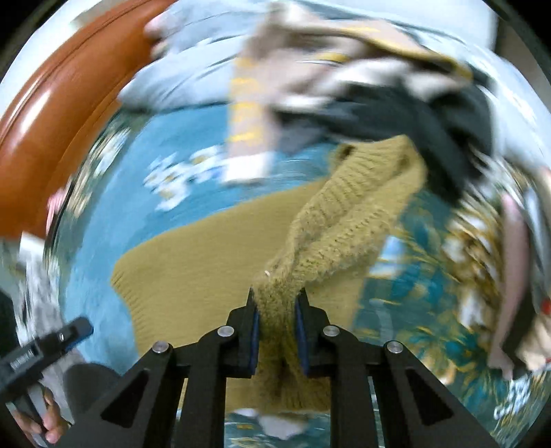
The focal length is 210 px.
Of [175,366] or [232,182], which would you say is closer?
[175,366]

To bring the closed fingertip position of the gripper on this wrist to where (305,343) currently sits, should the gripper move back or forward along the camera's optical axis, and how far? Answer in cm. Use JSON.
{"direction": "back", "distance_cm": 5.4}

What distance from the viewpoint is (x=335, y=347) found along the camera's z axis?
6.8cm

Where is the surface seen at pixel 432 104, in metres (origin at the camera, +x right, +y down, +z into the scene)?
(0.211, -0.177, 0.181)

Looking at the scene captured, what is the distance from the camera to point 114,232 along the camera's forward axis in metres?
0.393

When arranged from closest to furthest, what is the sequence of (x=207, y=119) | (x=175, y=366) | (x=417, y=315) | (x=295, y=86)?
(x=175, y=366) < (x=417, y=315) < (x=295, y=86) < (x=207, y=119)

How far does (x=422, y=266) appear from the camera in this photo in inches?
8.14

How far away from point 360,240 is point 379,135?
199mm

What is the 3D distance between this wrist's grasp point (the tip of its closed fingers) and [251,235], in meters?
0.113

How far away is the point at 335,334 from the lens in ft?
0.244

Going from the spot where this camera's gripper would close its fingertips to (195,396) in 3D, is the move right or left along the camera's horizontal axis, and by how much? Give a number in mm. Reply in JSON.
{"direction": "left", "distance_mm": 25}

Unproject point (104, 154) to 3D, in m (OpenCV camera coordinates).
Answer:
(-0.666, -0.323, 0.579)

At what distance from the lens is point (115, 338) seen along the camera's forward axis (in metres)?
0.296

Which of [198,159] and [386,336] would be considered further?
[198,159]

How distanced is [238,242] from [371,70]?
295mm

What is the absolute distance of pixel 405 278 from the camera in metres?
0.209

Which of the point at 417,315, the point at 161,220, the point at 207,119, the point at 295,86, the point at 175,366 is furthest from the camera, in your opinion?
the point at 207,119

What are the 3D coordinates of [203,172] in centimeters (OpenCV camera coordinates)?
(-13.1, -11.8, 35.9)

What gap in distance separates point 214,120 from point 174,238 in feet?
1.005

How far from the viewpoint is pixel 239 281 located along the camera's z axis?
220 millimetres

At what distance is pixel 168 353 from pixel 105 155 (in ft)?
2.842

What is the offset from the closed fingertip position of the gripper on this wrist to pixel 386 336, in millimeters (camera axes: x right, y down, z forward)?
(124, 74, 65)

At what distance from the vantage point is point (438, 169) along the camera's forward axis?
7.74 inches

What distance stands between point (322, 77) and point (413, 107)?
13.4 cm

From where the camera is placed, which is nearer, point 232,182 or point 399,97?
point 399,97

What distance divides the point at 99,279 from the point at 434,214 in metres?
0.654

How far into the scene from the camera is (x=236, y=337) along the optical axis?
7.7 centimetres
